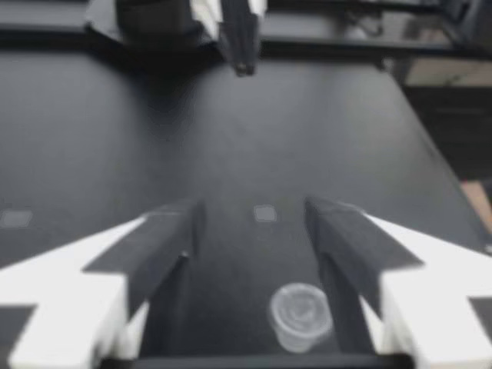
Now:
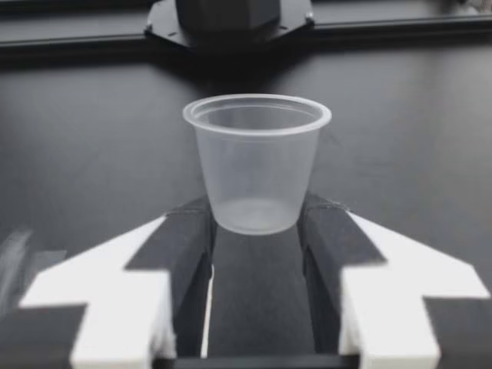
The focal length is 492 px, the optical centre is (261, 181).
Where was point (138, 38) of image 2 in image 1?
[78, 32]
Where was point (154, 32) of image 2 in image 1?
[94, 28]
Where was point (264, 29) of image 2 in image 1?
[191, 35]
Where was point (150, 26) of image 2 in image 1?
[90, 22]
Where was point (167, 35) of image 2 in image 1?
[107, 32]
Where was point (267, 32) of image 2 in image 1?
[194, 38]
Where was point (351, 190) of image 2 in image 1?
[257, 176]
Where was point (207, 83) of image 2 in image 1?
[142, 79]
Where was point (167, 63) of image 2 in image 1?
[105, 57]
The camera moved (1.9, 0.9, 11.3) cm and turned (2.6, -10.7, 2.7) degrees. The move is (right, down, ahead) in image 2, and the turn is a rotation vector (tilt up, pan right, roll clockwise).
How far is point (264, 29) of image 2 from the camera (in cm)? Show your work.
Same point in image 1: (191, 35)
Lens distortion: small
Without the rotation = (191, 35) rotated by (-2.6, 10.7, -2.7) degrees = (278, 62)
Disparity in y = 62 - 29 = 33 px
Pixels from centre = 62 - 181 = -119 px
Depth = (focal length · move down - pixels from centre · move ahead) / disparity = (492 · 0.9 - (-119) · 11.3) / 33 = (442.8 - (-1344.7)) / 33 = 1787.5 / 33 = 54.2 cm
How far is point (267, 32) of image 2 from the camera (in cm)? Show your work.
Same point in image 1: (194, 38)
Lens distortion: small
Without the rotation = (194, 38) rotated by (-2.6, 10.7, -2.7) degrees = (281, 64)
Disparity in y = 64 - 32 = 32 px
Pixels from centre = 64 - 181 = -117 px
Depth = (focal length · move down - pixels from centre · move ahead) / disparity = (492 · 0.9 - (-117) · 11.3) / 32 = (442.8 - (-1322.1)) / 32 = 1764.9 / 32 = 55.2 cm
